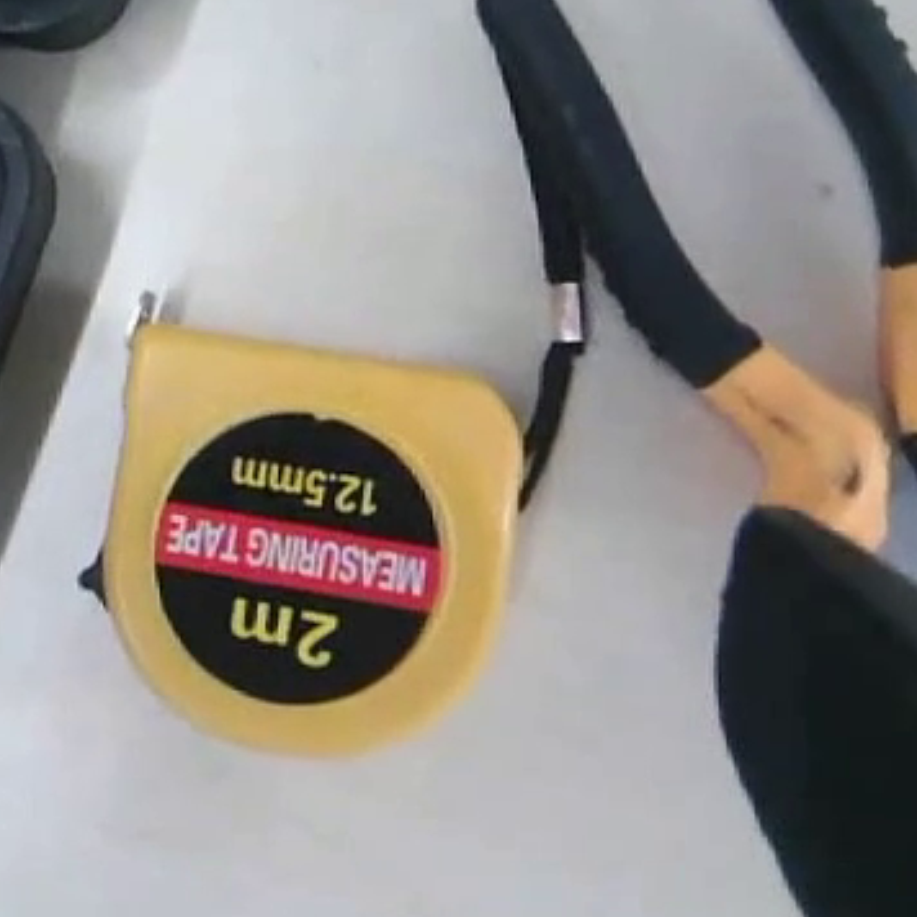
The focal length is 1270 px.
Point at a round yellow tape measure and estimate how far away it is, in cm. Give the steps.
Pixel: (310, 549)
Endpoints: (278, 751), (335, 353)
Span in pixels = √((335 − 278)² + (751 − 353)²) = 402 px
True span ≈ 5.6 cm
Distance = focal length × true span ÷ span in pixels = 1270 × 5.6 ÷ 402 = 17.7 cm
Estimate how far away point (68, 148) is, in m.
0.207
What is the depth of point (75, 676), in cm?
20.2
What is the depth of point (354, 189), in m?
0.203
